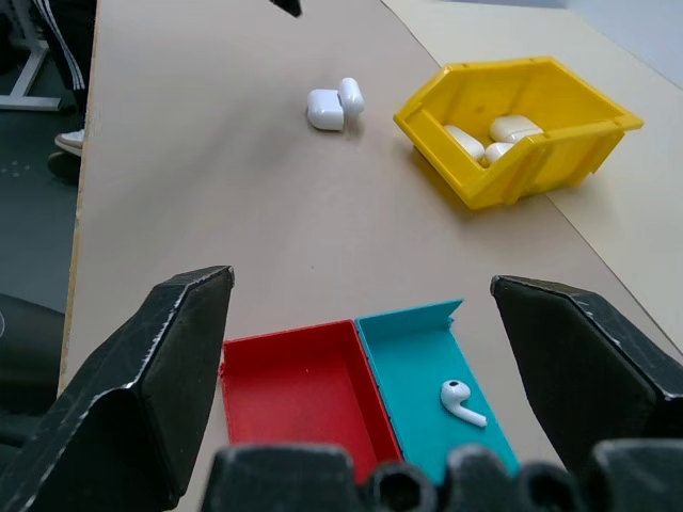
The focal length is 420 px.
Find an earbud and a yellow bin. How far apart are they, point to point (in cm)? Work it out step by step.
Earbud: pixel (456, 392), depth: about 23.2 cm
Yellow bin: pixel (541, 164), depth: about 33.3 cm
Difference in the image plane: about 17.6 cm
Depth difference = 33.3 - 23.2 = 10.1 cm
Total distance = sqrt(difference in the image plane^2 + depth difference^2) = sqrt(17.6^2 + 10.1^2) = 20.3 cm
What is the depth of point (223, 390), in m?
0.221
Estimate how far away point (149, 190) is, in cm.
31.6
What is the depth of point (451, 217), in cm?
34.9
